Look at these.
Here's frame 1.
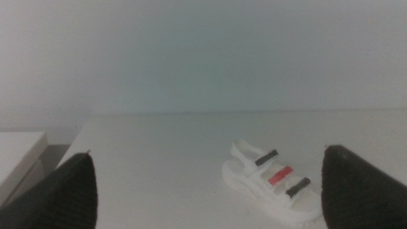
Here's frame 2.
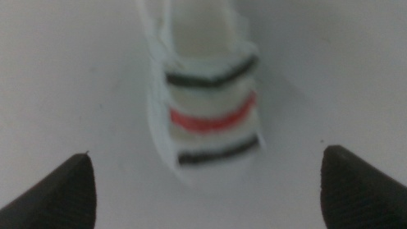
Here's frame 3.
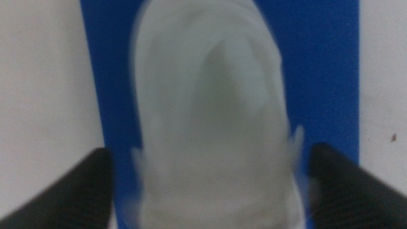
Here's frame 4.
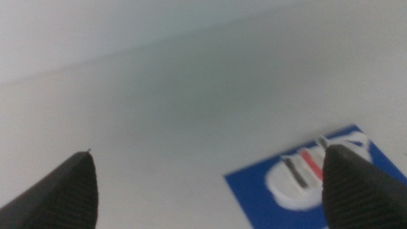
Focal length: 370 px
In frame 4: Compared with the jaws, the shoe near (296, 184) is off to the right.
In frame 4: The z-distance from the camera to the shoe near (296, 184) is 420 mm.
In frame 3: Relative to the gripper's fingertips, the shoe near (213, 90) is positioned 1 mm to the right, 17 mm up and 27 mm forward.
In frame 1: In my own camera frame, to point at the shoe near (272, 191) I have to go down.
